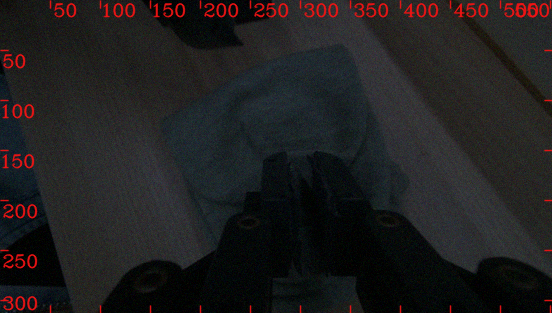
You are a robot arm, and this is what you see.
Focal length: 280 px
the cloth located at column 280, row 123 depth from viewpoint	9.6 cm
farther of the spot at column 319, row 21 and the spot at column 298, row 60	The spot at column 319, row 21
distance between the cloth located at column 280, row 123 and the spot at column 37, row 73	13.7 cm
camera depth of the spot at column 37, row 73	14.5 cm
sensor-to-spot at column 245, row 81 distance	9.8 cm
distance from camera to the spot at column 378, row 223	6.0 cm
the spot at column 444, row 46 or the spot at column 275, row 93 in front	The spot at column 275, row 93
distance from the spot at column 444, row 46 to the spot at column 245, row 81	10.6 cm
